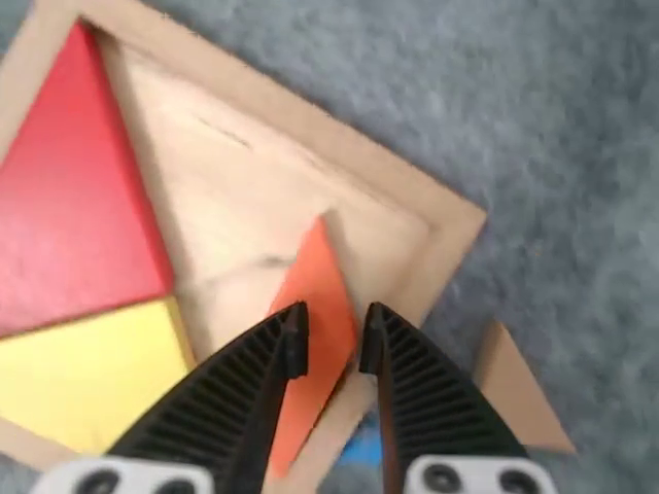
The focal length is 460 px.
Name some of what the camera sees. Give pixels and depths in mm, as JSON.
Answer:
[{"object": "tan triangle", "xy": [515, 396], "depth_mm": 136}]

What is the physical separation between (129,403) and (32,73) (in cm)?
8.6

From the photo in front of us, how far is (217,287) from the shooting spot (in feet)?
0.420

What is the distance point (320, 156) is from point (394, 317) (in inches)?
1.79

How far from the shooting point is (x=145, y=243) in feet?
0.386

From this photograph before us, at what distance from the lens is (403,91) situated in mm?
125

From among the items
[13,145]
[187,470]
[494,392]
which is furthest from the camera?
[494,392]

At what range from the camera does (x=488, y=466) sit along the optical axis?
75 millimetres

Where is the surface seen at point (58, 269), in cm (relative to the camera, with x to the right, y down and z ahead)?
(-7.0, 0.5, 11.7)

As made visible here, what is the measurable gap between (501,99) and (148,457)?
0.388 feet

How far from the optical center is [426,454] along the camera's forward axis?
0.264ft

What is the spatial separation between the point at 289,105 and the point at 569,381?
0.115 metres

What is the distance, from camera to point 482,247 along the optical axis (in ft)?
0.439

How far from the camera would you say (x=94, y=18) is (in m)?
0.110

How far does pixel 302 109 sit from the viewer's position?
4.58 inches

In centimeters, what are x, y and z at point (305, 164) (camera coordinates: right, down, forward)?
(-0.9, -2.2, 12.5)

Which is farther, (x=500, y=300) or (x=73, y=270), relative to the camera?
(x=500, y=300)
